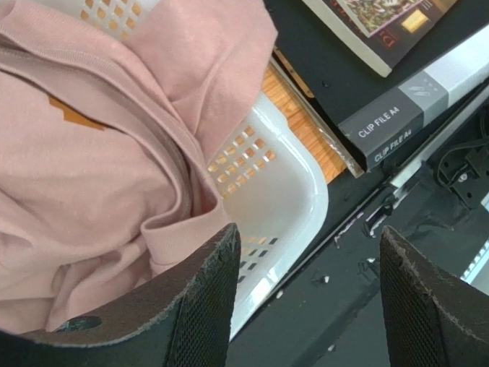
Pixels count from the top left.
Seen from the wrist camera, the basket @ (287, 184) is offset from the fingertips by 16 mm to the left.
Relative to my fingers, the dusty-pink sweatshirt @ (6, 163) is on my left.
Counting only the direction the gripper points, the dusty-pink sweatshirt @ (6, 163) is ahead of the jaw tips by 67 mm.
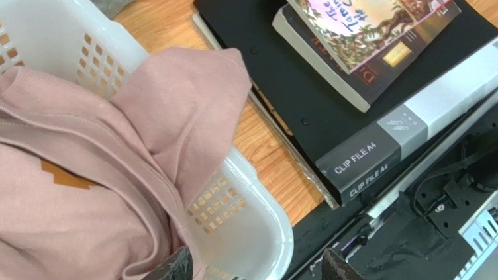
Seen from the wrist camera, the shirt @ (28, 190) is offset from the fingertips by 133 mm to the left.
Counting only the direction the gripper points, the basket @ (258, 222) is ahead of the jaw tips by 104 mm.
